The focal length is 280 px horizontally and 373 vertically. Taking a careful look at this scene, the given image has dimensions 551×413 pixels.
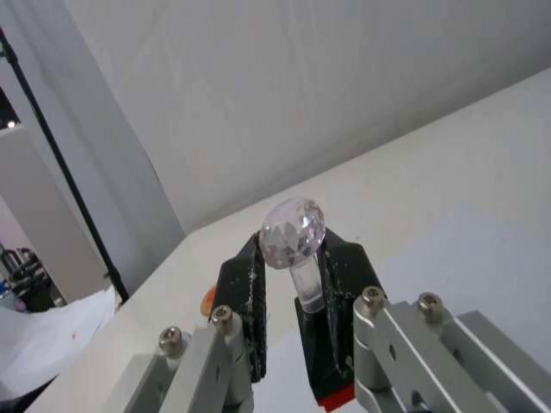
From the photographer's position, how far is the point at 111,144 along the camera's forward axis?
783 millimetres

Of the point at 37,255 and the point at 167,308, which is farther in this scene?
the point at 37,255

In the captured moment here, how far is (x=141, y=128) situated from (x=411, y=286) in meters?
0.696

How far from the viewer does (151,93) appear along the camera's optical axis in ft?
2.129

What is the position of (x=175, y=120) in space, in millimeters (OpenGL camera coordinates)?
(-236, 157, -648)

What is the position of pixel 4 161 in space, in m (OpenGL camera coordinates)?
(-1.943, 0.259, -1.965)

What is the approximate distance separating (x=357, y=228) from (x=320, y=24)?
26.4 cm

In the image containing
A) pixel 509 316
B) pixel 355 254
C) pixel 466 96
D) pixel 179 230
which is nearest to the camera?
pixel 355 254

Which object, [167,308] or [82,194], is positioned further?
[82,194]

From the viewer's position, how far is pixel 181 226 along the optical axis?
2.572 feet

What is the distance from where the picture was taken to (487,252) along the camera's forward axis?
0.205m

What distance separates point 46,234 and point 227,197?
214.2cm

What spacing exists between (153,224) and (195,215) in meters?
0.183

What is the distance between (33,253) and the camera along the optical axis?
215.2 cm

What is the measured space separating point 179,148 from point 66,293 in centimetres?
207.8

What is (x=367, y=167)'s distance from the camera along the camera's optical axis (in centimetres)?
44.0

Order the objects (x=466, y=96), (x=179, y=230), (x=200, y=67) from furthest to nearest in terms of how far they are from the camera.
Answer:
1. (x=179, y=230)
2. (x=200, y=67)
3. (x=466, y=96)

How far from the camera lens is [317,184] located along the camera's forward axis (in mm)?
501

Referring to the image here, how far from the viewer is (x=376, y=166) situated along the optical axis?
421 millimetres

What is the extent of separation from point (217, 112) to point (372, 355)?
557 millimetres

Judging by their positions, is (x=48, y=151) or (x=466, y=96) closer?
(x=466, y=96)

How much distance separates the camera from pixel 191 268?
1.744ft

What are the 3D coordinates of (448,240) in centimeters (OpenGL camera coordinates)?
(14.7, -1.9, -23.5)
